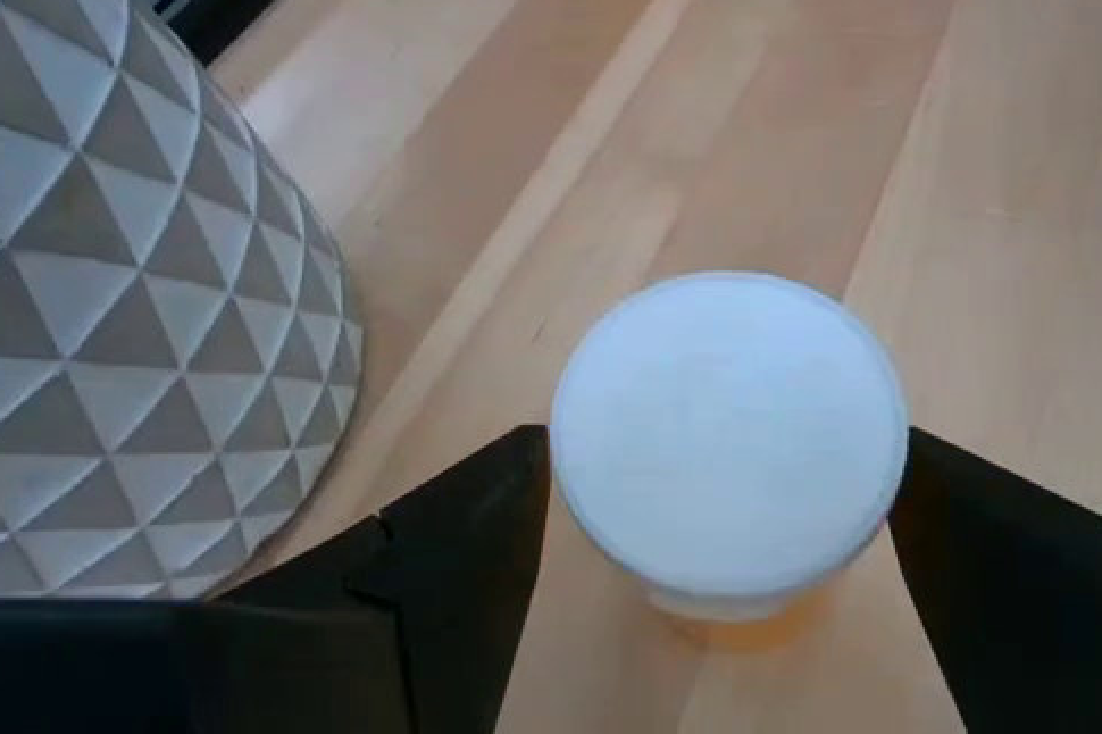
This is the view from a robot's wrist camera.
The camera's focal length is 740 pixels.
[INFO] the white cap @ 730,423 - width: 0.045 meters
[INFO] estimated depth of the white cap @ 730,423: 0.096 meters
